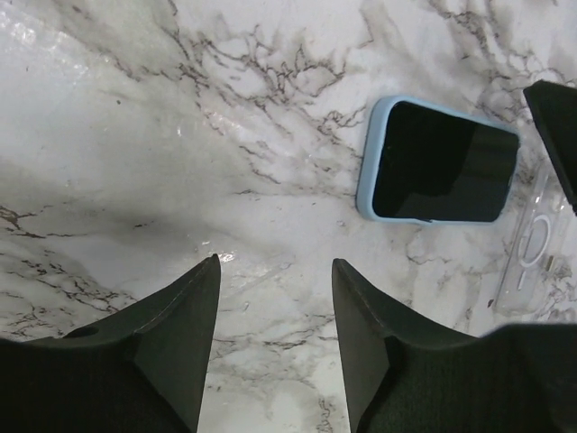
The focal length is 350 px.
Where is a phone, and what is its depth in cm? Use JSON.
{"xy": [439, 164], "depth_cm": 23.1}
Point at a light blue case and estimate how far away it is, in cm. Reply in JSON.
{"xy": [380, 116], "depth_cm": 20.0}
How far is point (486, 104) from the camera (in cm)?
25.9
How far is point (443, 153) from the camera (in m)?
0.230
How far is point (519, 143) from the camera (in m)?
0.274
